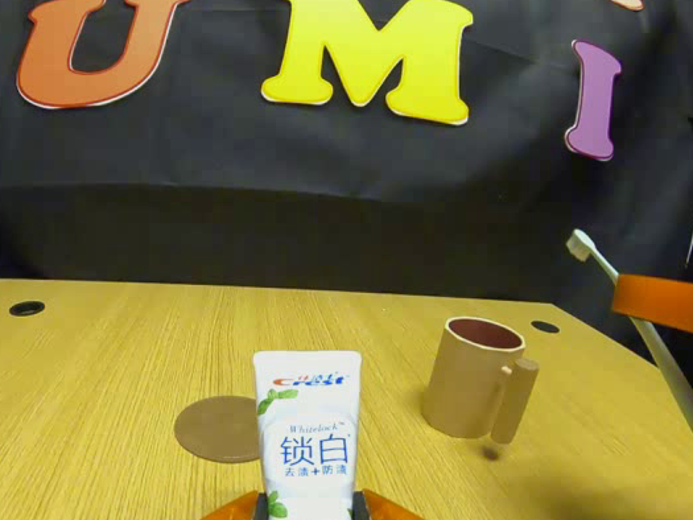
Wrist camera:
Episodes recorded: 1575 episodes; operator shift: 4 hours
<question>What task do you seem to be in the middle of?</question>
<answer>Handling toothbrushing items</answer>
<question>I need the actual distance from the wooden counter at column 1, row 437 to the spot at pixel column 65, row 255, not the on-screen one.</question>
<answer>Estimated: 43.1 centimeters.</answer>
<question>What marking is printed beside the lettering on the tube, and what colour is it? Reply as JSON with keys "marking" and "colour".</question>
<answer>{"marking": "leaves", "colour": "green"}</answer>
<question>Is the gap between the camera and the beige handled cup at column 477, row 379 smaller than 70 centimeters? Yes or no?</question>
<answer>yes</answer>
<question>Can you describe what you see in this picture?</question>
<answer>A white toothpaste tube is held in front of a wood-look table with a brown mug and a round brown disc on it, with a toothbrush held at the right and big colourful letters on a black backdrop.</answer>
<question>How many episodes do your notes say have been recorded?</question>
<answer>1575 episodes</answer>
